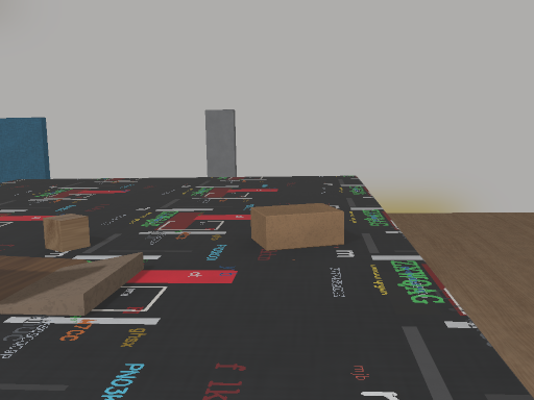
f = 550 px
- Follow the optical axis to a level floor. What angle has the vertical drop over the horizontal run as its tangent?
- 8°.
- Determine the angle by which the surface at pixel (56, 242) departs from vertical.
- 0°.
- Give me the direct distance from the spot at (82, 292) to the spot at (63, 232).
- 191 millimetres.
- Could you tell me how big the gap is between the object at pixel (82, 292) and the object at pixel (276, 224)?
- 116 millimetres.
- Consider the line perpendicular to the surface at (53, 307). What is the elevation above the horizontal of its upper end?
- 0°.
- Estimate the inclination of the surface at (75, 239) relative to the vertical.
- 0°.
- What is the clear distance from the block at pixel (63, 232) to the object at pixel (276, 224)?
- 161 millimetres.
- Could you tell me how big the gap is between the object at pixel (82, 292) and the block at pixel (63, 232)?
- 64 millimetres.
